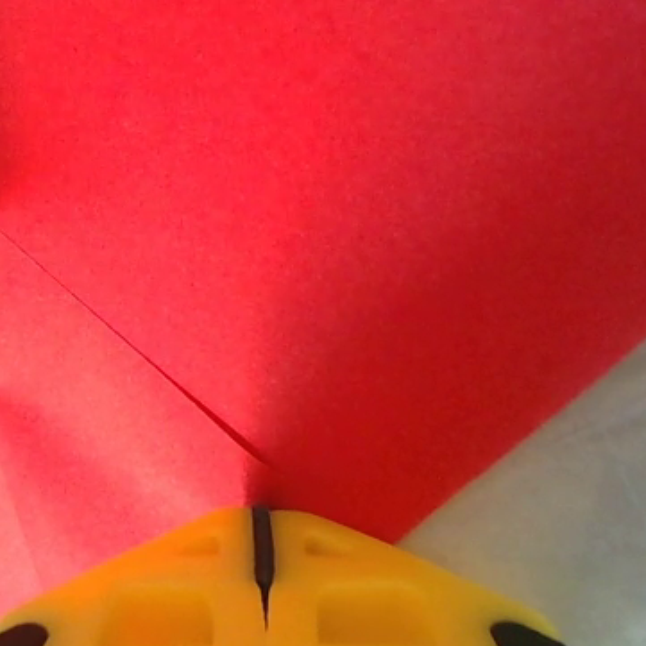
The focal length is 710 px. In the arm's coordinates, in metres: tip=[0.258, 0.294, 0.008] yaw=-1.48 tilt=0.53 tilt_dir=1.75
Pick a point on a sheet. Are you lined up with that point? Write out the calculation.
Sheet: at (373, 120)
Spot straight below the gripper: (270, 542)
Error right in the picture: about 0.011 m
Error up in the picture: about 0.059 m
Picture right, in the arm's axes = (cos(yaw), sin(yaw)) = (cos(-1.48), sin(-1.48)) = (0.091, -0.996)
Picture up, in the arm's axes = (-sin(yaw), cos(yaw)) = (0.996, 0.091)
Move = error right * picture right + error up * picture up = 0.011 * (0.091, -0.996) + 0.059 * (0.996, 0.091) = (0.060, -0.006) m
Goal = tip + move = (0.258, 0.294) + (0.060, -0.006) = (0.318, 0.288) m
Length of the move = sqrt(0.060^2 + (-0.006)^2) = 0.060 m
Lined up (within 0.02 m)? 0.060 >= 0.02, so no
